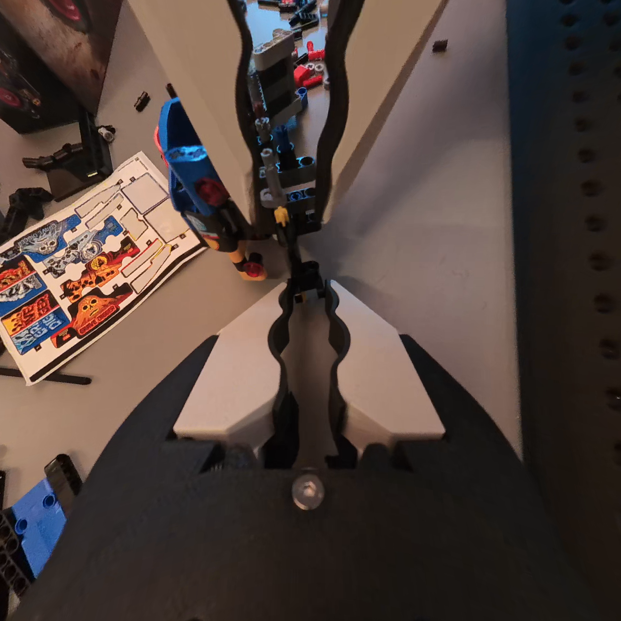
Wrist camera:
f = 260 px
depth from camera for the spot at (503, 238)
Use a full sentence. The camera is separated from the spot at (503, 238) by 16 centimetres.
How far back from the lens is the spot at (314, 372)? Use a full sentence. The range from the camera to the spot at (314, 372) is 15 centimetres.
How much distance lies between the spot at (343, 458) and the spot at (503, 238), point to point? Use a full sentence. distance from the spot at (343, 458) to the spot at (503, 238) is roughly 16 centimetres
